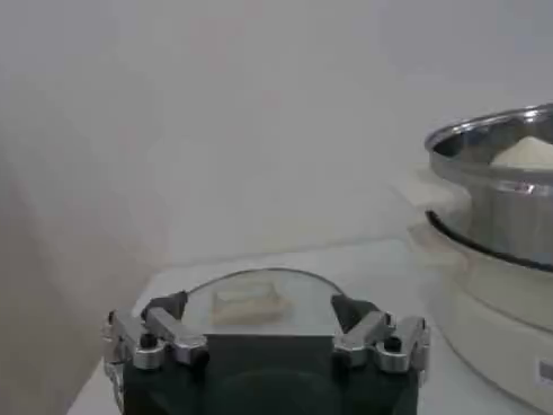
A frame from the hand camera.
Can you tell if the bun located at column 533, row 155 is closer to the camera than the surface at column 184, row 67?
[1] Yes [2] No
1
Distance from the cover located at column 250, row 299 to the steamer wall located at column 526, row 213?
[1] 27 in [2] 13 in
2
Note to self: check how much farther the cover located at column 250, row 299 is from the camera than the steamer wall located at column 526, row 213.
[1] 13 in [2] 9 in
2
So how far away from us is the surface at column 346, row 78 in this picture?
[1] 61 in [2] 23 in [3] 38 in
2
